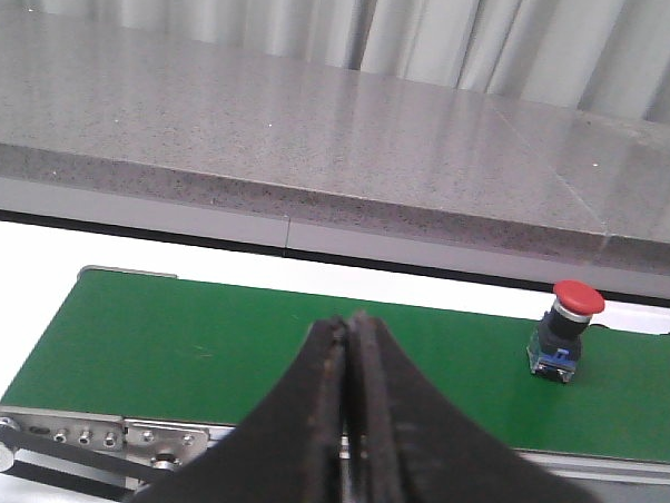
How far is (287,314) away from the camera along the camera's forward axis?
45.7cm

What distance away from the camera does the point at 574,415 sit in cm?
41.0

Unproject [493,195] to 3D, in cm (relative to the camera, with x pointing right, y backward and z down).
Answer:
(20.1, -68.8, -7.1)

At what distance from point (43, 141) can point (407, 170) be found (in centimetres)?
42.6

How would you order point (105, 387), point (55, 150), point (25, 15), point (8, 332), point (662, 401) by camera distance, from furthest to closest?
1. point (25, 15)
2. point (55, 150)
3. point (8, 332)
4. point (662, 401)
5. point (105, 387)

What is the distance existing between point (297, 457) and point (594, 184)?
0.83 m

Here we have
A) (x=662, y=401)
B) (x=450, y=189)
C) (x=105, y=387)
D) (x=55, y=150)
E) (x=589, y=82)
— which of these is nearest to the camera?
(x=105, y=387)

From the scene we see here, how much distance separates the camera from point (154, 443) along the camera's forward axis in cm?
35.0

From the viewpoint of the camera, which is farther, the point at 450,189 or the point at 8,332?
the point at 450,189

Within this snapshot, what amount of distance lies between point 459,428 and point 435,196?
60.1cm

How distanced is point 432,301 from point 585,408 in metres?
0.24

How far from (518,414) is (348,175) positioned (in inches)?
14.03

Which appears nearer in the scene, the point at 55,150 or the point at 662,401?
the point at 662,401

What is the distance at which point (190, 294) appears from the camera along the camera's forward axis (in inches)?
18.04

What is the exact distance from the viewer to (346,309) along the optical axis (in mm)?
476

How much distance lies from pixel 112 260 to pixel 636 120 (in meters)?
1.17

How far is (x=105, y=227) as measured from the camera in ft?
2.11

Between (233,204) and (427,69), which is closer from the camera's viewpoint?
(233,204)

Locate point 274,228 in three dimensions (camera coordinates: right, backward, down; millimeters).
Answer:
(-72, -648, -27)

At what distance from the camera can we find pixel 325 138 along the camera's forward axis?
0.76 metres

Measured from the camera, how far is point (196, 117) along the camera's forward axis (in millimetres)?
743

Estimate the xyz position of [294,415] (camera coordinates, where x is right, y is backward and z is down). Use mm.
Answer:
(-6, -77, 23)

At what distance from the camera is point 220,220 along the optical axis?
64.0 cm
